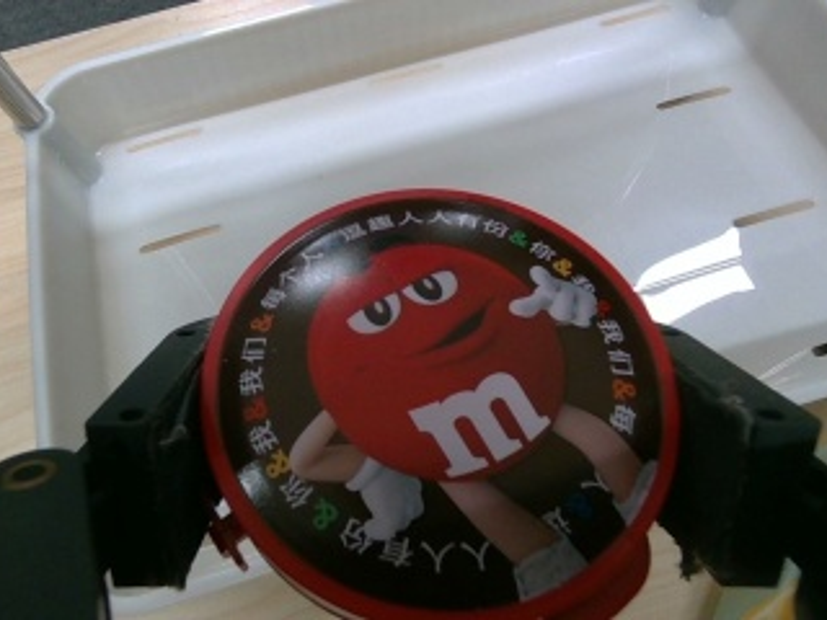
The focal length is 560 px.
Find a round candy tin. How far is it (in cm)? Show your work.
Position in the image: (440, 414)
Opposite edges: (202, 403), (675, 403)
Apparent size = 675 − 202 = 473 px
Real size ≈ 6.5 cm
Distance from the camera = focal length × real size / apparent size = 560 × 6.5 / 473 = 7.7 cm
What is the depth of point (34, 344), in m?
0.18
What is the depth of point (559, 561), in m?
0.07
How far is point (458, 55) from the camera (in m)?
0.26
